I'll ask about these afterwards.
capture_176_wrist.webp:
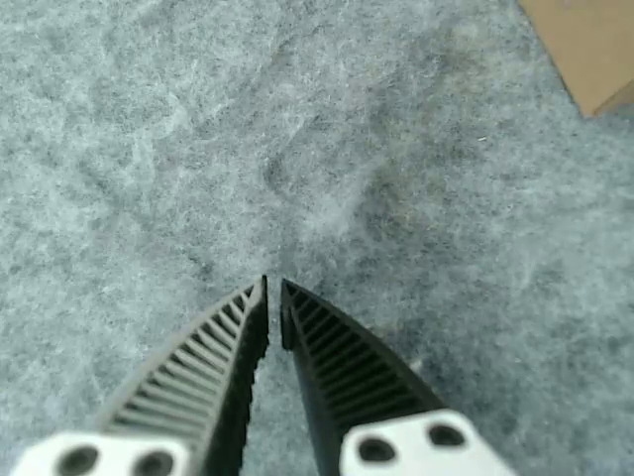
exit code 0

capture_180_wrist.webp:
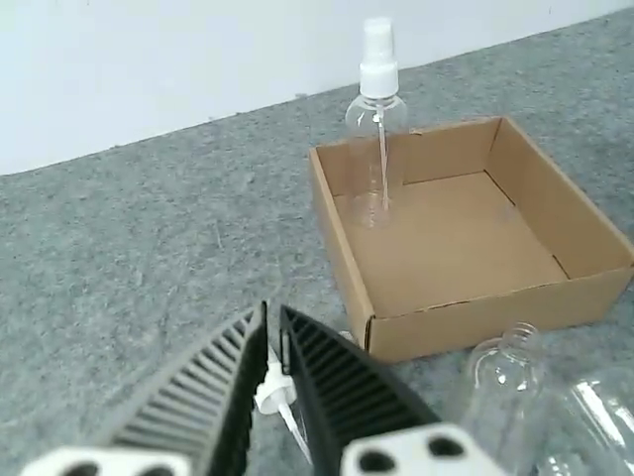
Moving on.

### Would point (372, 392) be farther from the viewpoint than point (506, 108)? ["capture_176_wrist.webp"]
No

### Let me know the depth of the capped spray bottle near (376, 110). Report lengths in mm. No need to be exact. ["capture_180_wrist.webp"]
310 mm

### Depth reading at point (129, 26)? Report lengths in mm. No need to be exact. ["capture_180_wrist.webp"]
426 mm

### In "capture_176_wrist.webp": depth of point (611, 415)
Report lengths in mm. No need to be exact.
135 mm

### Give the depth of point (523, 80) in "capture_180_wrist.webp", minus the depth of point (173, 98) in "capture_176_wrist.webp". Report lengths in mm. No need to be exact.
360 mm

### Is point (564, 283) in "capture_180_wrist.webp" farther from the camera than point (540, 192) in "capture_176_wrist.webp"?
Yes

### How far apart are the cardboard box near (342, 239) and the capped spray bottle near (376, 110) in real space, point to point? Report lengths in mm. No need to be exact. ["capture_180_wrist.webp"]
94 mm

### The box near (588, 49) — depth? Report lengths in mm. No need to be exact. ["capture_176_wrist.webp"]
146 mm

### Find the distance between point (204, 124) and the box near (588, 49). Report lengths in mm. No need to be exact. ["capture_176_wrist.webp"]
133 mm

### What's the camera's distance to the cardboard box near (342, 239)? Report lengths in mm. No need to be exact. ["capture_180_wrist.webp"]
293 mm

